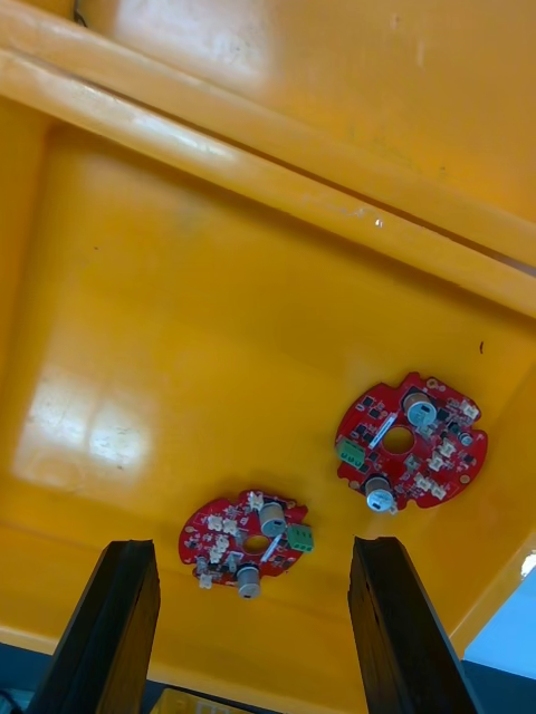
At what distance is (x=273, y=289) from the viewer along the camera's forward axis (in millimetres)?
249

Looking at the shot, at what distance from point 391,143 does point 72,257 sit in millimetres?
181

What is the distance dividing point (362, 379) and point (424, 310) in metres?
0.055

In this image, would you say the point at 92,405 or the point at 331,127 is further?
the point at 92,405

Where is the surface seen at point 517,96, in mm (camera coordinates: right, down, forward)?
(128, -123, 214)

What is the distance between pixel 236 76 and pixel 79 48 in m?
0.083

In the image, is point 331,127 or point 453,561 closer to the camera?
point 331,127

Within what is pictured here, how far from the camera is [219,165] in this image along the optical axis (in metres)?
0.167

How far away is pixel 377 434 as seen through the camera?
277 millimetres

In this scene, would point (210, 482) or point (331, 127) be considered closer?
point (331, 127)

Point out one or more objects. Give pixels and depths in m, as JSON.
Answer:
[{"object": "yellow bin", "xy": [225, 312], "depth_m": 0.255}]

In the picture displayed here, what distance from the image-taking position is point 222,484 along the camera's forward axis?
0.982 ft

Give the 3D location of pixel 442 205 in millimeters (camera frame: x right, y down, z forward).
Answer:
(73, -55, 172)

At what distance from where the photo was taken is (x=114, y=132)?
163 millimetres

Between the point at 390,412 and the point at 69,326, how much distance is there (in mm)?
201

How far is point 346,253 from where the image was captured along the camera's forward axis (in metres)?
0.242

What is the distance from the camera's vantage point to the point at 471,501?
280mm

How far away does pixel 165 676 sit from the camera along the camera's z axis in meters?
0.276
